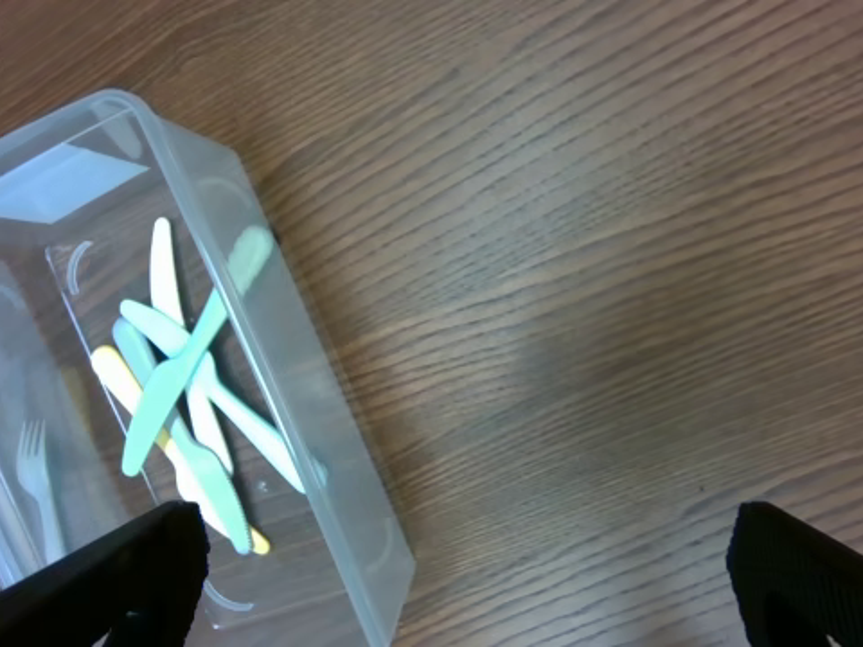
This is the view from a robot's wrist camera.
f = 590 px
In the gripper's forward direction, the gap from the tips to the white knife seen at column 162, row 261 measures 28.0 cm.
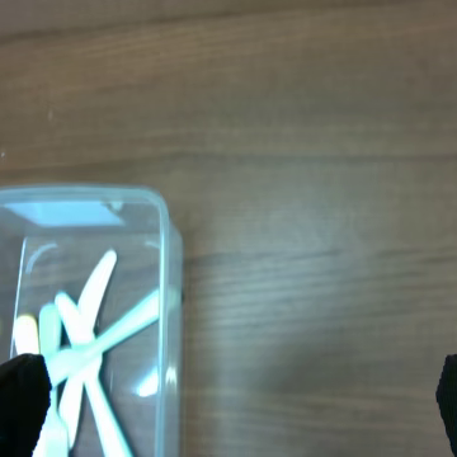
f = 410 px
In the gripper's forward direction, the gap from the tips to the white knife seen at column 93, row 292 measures 24.3 cm.
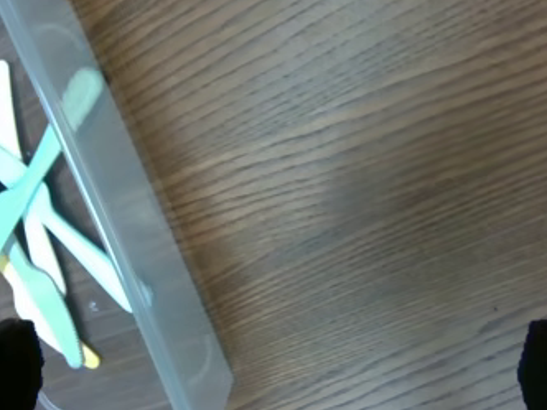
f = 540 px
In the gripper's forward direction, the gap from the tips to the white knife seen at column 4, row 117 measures 27.5 cm.
